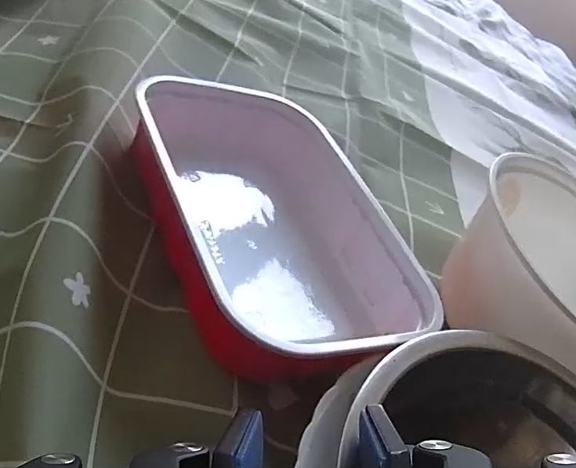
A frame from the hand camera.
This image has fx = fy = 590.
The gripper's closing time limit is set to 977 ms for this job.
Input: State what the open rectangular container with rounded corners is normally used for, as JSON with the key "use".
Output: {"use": "holding food or small items"}
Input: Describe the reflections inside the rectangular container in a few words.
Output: Bright, glossy white glare
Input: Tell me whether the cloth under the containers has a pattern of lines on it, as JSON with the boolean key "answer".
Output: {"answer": true}
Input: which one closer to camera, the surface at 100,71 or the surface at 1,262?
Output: surface at 1,262
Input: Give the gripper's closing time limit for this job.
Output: 977 ms
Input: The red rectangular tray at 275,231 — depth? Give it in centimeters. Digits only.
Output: 30.9
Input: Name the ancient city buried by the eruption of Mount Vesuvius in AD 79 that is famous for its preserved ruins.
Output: Pompeii
